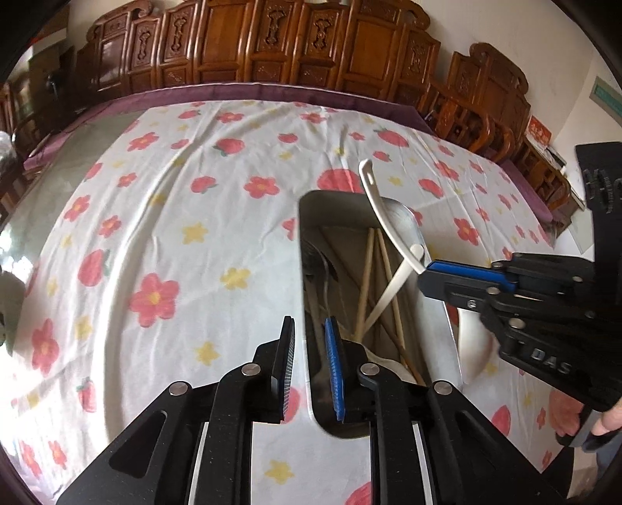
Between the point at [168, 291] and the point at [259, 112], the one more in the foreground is the point at [168, 291].
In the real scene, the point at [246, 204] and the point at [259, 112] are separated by 0.29 metres, point to point.
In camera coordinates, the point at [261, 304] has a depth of 0.21 metres.
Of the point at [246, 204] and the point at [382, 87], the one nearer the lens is the point at [246, 204].
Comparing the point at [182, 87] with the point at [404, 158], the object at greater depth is the point at [182, 87].
